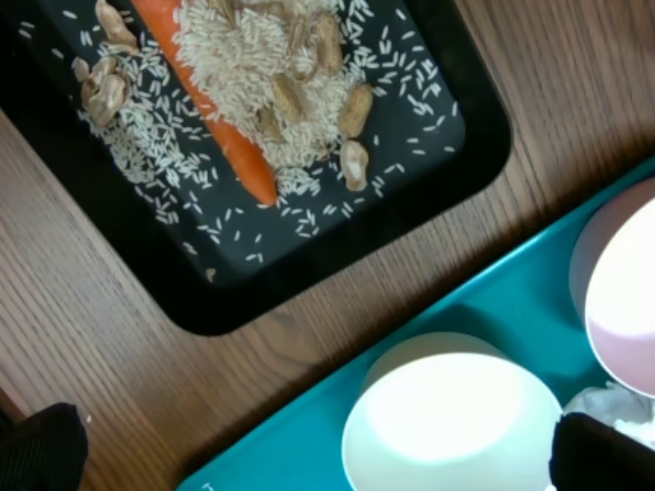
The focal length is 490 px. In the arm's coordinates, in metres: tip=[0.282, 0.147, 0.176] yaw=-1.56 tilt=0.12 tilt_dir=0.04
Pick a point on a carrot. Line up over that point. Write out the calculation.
Carrot: at (158, 18)
Where the gripper would land: (320, 208)
Offset right in the image ≈ -0.071 m
Offset up in the image ≈ 0.090 m
Image right, in the arm's axes = (cos(yaw), sin(yaw)) = (cos(-1.56), sin(-1.56)) = (0.011, -1.000)
Image up, in the arm's axes = (-sin(yaw), cos(yaw)) = (1.000, 0.011)
Move = offset right × image right + offset up × image up = -0.071 × (0.011, -1.000) + 0.090 × (1.000, 0.011) = (0.089, 0.072) m
Goal = tip + move = (0.282, 0.147) + (0.089, 0.072) = (0.371, 0.219) m
Distance to move = √(0.089² + 0.072²) = 0.114 m
Lined up before the move (within 0.02 m)? 0.114 ≥ 0.02, so no
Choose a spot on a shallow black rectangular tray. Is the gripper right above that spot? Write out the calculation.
Shallow black rectangular tray: at (26, 81)
Where the gripper would land: (320, 208)
Offset right in the image ≈ -0.143 m
Offset up in the image ≈ 0.064 m
Image right, in the arm's axes = (cos(yaw), sin(yaw)) = (cos(-1.56), sin(-1.56)) = (0.011, -1.000)
Image up, in the arm's axes = (-sin(yaw), cos(yaw)) = (1.000, 0.011)
Move = offset right × image right + offset up × image up = -0.143 × (0.011, -1.000) + 0.064 × (1.000, 0.011) = (0.062, 0.144) m
Goal = tip + move = (0.282, 0.147) + (0.062, 0.144) = (0.344, 0.291) m
Distance to move = √(0.062² + 0.144²) = 0.157 m
Lined up (within 0.02 m)? 0.157 ≥ 0.02, so no
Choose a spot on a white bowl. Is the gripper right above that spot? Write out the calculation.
White bowl: at (448, 437)
Where the gripper would land: (320, 208)
Offset right in the image ≈ 0.081 m
Offset up in the image ≈ -0.143 m
Image right, in the arm's axes = (cos(yaw), sin(yaw)) = (cos(-1.56), sin(-1.56)) = (0.011, -1.000)
Image up, in the arm's axes = (-sin(yaw), cos(yaw)) = (1.000, 0.011)
Move = offset right × image right + offset up × image up = 0.081 × (0.011, -1.000) + (-0.143) × (1.000, 0.011) = (-0.142, -0.083) m
Goal = tip + move = (0.282, 0.147) + (-0.142, -0.083) = (0.140, 0.064) m
Distance to move = √((-0.142)² + (-0.083)²) = 0.164 m
Lined up (within 0.02 m)? 0.164 ≥ 0.02, so no
